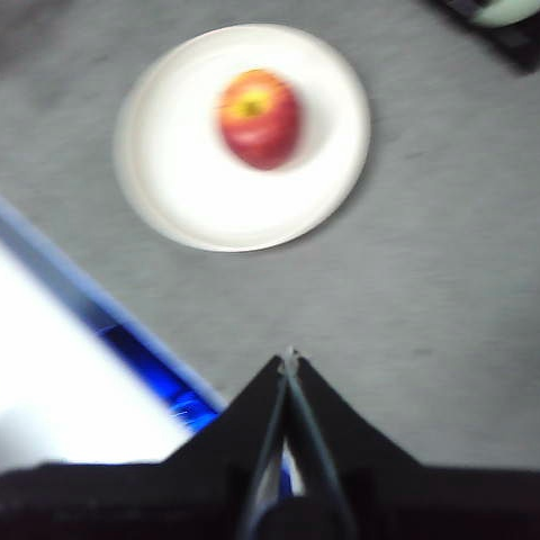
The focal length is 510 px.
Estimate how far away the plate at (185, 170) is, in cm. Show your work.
Actual span: about 20.2 cm
Opposite edges: (242, 25), (242, 251)
Apparent span = 251 - 25 = 226 px
Depth = focal length * actual span / apparent span = 510 * 20.2 / 226 = 45.6 cm
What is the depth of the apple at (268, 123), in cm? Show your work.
Actual span: about 6.7 cm
Opposite edges: (223, 93), (296, 143)
Apparent span = sqrt((296 - 223)^2 + (143 - 93)^2) = 88 px
Depth = focal length * actual span / apparent span = 510 * 6.7 / 88 = 38.8 cm
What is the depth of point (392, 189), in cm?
42.7
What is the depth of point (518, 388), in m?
0.385
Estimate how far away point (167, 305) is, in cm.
41.3
